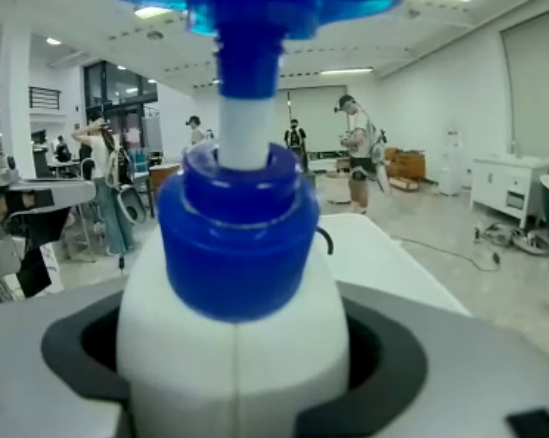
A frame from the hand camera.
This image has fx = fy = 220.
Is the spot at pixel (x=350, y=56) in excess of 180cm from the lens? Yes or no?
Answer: yes
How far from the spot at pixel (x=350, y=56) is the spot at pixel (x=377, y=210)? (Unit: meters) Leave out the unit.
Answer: 3.235
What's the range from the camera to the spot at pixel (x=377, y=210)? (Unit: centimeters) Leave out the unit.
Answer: 333.6
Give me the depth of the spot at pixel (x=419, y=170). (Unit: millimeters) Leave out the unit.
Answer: 4291
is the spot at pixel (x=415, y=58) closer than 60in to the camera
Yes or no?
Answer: no
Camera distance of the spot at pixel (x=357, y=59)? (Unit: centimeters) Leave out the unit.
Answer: 393.2
